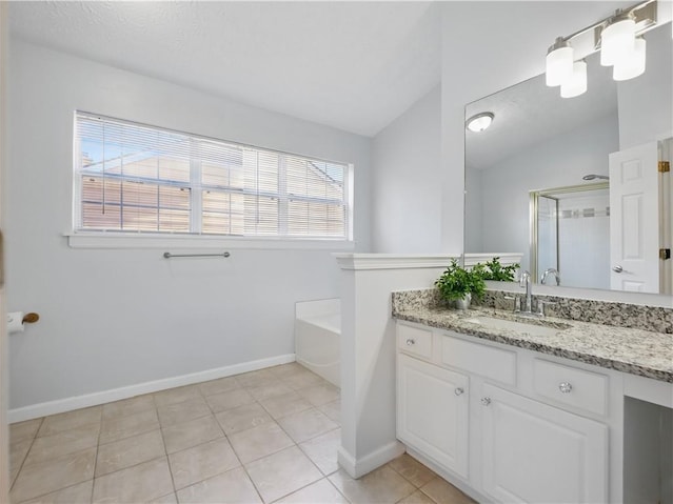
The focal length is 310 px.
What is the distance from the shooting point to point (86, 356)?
226 cm

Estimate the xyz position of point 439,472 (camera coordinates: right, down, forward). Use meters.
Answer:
(0.51, 1.10, 1.57)

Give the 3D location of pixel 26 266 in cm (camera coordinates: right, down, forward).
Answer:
(-206, 10, 208)

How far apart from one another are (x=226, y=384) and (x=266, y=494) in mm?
1330

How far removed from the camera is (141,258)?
96.5 inches

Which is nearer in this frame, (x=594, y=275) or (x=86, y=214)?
(x=594, y=275)

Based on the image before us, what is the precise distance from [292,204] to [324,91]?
3.66ft

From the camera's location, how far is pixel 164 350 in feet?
8.34

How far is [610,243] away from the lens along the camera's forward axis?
1424 mm

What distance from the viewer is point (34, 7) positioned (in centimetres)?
186

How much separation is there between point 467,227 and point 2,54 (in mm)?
2098

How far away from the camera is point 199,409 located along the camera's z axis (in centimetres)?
224

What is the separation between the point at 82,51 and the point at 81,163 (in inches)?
30.2

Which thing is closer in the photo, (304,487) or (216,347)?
(304,487)

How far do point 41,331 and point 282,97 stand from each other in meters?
2.58

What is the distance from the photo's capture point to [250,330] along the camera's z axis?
2.93m

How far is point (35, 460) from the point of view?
1690 mm

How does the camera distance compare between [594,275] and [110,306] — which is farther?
[110,306]

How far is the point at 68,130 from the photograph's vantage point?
7.22 feet

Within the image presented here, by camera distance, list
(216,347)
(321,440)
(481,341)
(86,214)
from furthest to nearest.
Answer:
1. (216,347)
2. (86,214)
3. (321,440)
4. (481,341)

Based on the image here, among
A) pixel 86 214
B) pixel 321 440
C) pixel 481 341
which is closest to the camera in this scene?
pixel 481 341

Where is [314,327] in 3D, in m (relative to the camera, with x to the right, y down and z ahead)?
(-0.21, 0.70, 2.90)

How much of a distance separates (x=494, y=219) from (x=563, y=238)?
1.27ft
